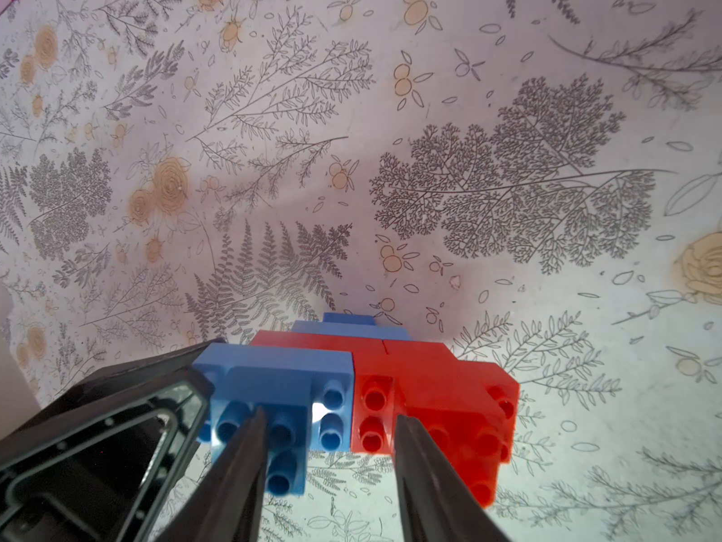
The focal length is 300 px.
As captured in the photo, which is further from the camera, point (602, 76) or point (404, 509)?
point (602, 76)

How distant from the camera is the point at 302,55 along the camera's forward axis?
0.192 metres

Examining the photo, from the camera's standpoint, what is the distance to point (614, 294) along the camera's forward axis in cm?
15.7

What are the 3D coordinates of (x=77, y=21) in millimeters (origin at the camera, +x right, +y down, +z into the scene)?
(-265, -218, 253)

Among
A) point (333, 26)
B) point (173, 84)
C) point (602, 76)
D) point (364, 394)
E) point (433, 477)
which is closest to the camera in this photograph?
point (433, 477)

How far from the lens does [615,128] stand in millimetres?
151

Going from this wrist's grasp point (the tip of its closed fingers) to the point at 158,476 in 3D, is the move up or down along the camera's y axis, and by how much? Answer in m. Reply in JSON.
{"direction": "down", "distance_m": 0.022}

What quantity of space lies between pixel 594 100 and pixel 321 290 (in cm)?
16.6

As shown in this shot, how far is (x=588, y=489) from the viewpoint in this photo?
6.61 inches

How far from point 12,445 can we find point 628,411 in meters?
0.256

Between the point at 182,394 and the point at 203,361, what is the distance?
13 mm

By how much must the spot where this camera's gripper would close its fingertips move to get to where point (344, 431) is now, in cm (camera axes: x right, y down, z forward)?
(-0.1, 0.5, 1.7)

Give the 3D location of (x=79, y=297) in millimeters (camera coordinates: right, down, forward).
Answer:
(-292, 26, 285)

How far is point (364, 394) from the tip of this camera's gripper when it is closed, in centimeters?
2.1

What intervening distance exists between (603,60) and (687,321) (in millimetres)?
115

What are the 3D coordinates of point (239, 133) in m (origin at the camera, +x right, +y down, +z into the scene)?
(-0.089, -0.093, 0.211)

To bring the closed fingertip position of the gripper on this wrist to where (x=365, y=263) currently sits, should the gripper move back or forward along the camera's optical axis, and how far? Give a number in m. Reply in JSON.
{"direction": "forward", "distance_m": 0.096}

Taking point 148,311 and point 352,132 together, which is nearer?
point 352,132

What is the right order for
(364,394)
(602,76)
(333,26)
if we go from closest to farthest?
(364,394) < (602,76) < (333,26)

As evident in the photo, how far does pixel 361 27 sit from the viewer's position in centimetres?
17.9

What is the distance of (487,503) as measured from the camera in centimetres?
10.3

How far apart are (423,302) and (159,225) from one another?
0.223 m

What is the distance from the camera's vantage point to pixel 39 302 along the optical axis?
30.8cm

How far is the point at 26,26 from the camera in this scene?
278 mm

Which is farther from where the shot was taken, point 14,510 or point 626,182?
point 626,182

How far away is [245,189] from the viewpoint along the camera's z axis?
21.3 centimetres

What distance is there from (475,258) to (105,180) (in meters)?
0.320
